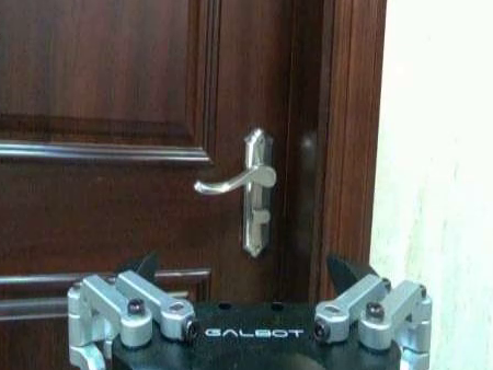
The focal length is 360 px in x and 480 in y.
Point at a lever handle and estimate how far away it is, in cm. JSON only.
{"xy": [262, 175], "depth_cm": 48.5}
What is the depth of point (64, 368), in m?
0.48
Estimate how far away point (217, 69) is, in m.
0.51
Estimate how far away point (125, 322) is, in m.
0.12
